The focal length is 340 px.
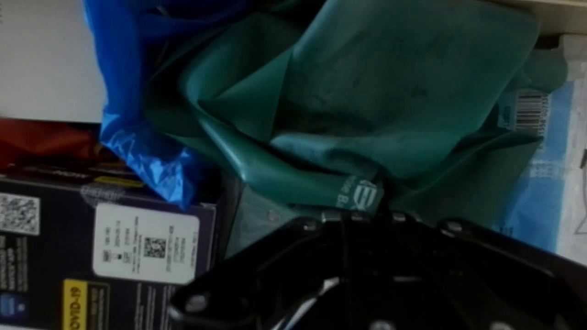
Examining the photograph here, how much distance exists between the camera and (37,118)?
0.188 metres

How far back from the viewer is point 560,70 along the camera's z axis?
16.7 centimetres

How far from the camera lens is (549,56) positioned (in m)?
0.165

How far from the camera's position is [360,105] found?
0.148 m

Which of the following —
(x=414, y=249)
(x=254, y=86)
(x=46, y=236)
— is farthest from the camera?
(x=46, y=236)

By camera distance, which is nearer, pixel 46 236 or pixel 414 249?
pixel 414 249

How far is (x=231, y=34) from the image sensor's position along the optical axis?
0.502ft

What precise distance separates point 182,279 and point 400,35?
0.151 m

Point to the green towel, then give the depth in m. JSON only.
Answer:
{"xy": [390, 92], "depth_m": 0.146}

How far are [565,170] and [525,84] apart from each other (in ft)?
0.164

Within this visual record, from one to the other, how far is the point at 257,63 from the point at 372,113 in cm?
5.6

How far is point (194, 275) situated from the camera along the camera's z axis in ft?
0.554

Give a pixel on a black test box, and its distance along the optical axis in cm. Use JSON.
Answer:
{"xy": [146, 248], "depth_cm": 16.4}

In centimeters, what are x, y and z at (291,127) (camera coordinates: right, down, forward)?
(-0.2, -1.8, 15.4)

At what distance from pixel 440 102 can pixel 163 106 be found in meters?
0.133

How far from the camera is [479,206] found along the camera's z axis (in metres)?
0.166

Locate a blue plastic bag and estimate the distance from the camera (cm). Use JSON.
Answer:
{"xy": [133, 142], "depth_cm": 16.3}

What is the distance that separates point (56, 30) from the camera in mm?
179

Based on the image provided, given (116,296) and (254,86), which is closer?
(254,86)

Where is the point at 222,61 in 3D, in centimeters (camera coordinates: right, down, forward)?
(-3.3, -4.7, 14.9)
